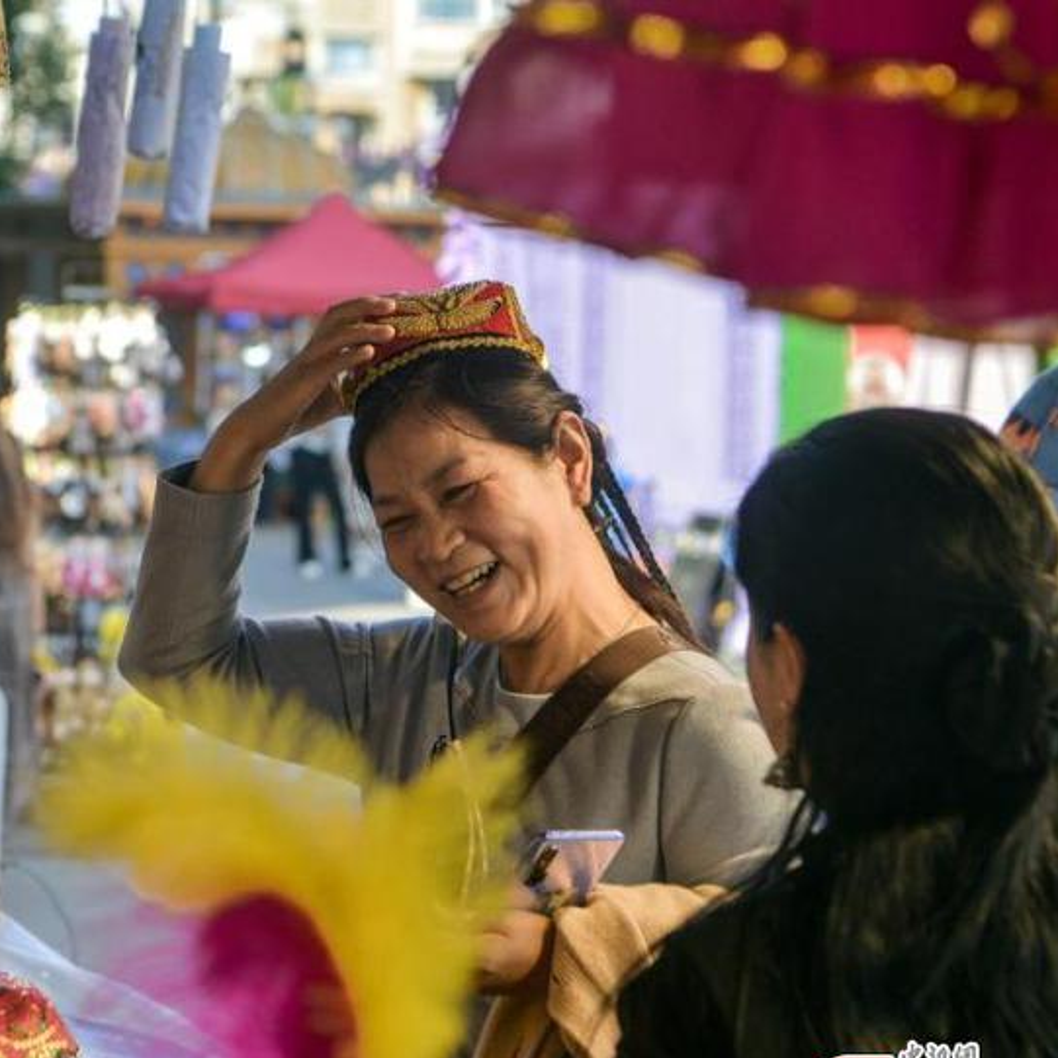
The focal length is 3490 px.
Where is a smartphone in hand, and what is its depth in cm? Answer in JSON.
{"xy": [568, 865], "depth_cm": 230.8}
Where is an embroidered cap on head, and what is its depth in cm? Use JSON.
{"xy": [446, 329], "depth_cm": 259.3}
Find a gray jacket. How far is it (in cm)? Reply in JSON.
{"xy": [413, 671], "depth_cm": 270.7}
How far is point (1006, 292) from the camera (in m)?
1.819
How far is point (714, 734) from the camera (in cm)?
245.7
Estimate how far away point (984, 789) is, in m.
2.044
